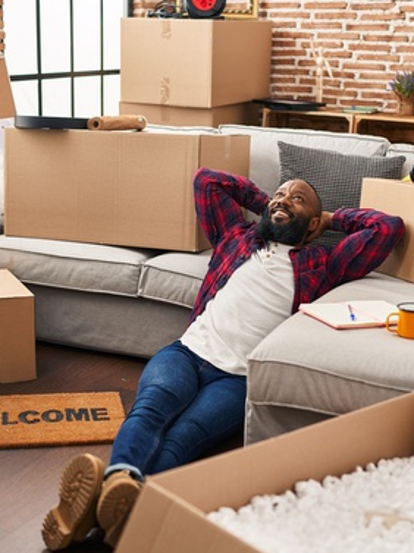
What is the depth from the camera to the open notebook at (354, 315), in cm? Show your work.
Edges: (300, 312), (397, 309)
Real span across the view: about 28.0 cm
Apparent span = sqrt((397 - 300)^2 + (312 - 309)^2) = 97 px
Focal length: about 920 px
Depth = focal length * real span / apparent span = 920 * 28.0 / 97 = 265.6 cm
